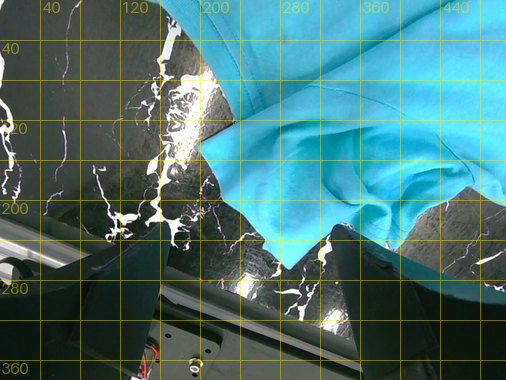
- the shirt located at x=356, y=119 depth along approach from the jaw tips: 66 mm
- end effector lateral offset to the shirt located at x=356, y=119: right: 60 mm
